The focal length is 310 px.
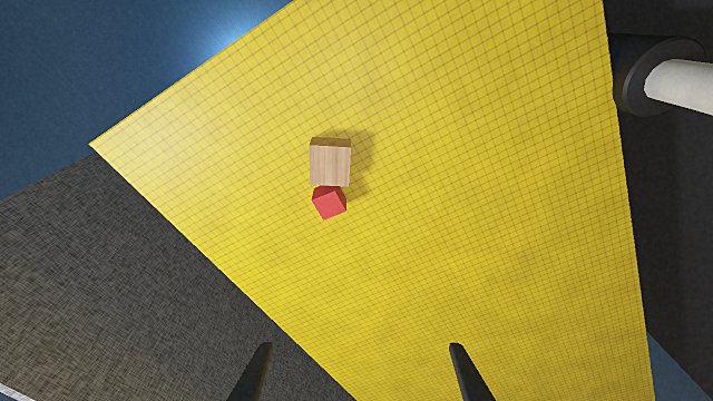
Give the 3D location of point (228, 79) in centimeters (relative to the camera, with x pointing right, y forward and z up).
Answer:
(-15.5, 37.9, 14.7)

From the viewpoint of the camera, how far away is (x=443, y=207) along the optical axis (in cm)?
47.6

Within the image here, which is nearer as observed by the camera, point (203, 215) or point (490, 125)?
point (490, 125)

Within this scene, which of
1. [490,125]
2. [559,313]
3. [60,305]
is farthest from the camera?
[559,313]

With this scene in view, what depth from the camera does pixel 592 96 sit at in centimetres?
39.5

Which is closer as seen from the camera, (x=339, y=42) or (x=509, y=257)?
(x=339, y=42)

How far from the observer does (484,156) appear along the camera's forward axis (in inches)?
17.11

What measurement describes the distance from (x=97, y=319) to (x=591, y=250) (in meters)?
0.859

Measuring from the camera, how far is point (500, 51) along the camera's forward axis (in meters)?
0.368

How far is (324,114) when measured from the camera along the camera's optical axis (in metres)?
0.402

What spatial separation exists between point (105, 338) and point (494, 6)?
2.543 ft

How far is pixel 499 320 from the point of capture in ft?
1.992

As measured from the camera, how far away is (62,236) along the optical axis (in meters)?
0.557

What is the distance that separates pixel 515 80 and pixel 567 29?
7.2 cm

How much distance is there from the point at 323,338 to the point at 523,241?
415mm

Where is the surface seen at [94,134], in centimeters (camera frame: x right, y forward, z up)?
(-103.5, 123.0, 26.2)

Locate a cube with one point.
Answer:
[329,201]

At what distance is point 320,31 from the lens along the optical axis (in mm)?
355

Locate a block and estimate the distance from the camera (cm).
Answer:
[330, 162], 40.1 cm
